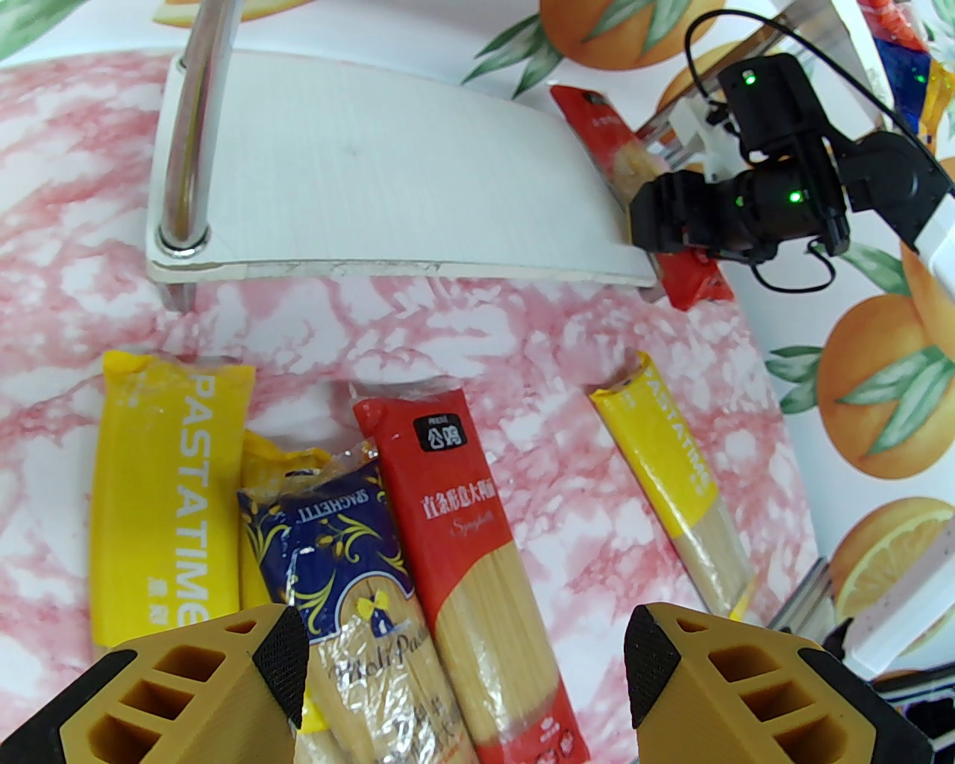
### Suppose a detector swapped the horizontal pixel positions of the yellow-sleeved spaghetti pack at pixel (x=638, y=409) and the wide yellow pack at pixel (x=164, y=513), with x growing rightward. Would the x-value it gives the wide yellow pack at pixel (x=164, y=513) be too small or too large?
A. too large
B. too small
A

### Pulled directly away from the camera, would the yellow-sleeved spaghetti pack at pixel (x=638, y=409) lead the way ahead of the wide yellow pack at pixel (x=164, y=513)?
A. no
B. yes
B

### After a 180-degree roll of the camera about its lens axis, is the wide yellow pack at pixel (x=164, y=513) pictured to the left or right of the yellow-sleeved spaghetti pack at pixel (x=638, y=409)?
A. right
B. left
A

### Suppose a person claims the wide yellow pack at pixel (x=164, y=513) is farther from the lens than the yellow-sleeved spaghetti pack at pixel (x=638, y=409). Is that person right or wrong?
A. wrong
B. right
A

